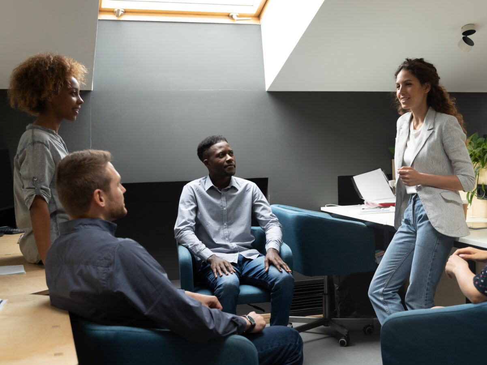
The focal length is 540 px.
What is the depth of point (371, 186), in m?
3.99
